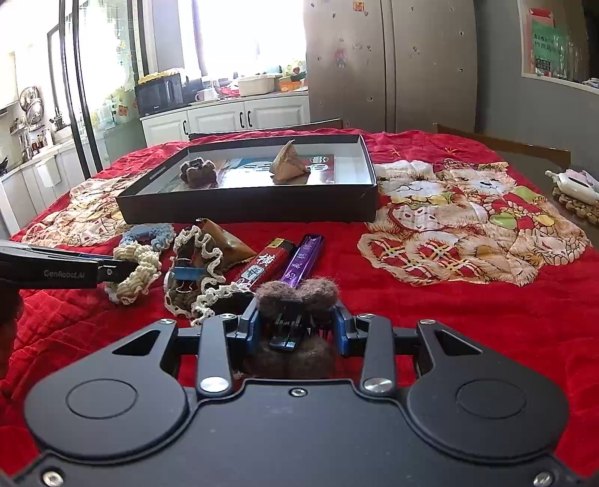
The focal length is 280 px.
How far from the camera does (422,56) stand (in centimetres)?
108.9

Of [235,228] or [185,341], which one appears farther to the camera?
[235,228]

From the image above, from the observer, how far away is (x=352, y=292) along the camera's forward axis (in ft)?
0.656

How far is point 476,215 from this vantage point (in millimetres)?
274

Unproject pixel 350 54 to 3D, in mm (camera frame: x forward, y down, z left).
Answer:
(1157, -903, -262)

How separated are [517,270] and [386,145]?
37.3 centimetres

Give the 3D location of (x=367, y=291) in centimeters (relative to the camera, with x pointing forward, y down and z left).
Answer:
(19.8, 4.1, -5.1)

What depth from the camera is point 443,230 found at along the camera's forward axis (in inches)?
9.97

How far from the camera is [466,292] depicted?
18.1 cm

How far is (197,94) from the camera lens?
1.832 metres

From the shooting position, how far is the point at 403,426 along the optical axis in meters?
0.042

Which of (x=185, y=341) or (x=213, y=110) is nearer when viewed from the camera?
(x=185, y=341)

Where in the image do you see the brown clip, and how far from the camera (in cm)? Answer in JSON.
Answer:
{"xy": [295, 295], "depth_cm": 12.3}

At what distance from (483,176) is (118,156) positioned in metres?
2.328

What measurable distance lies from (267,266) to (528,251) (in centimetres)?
25.7

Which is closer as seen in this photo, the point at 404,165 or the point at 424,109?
the point at 404,165

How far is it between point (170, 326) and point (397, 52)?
1.496 metres

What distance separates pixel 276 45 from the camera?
1845 millimetres
